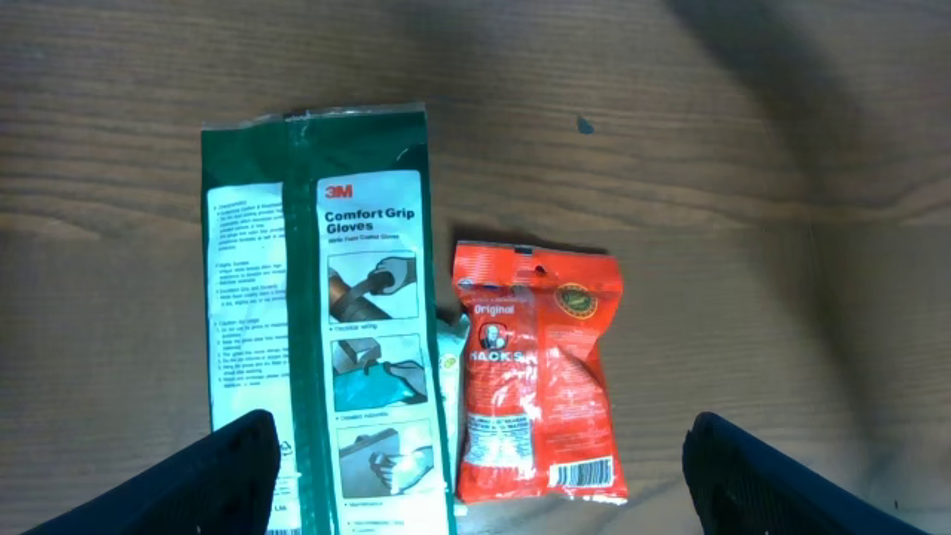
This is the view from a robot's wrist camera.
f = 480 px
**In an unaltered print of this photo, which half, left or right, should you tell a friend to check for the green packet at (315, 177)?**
left

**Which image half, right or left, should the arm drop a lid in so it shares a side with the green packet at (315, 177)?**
left

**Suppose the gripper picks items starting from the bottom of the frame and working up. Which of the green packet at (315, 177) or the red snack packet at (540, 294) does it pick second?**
the green packet

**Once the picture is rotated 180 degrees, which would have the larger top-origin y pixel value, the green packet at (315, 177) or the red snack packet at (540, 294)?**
the green packet

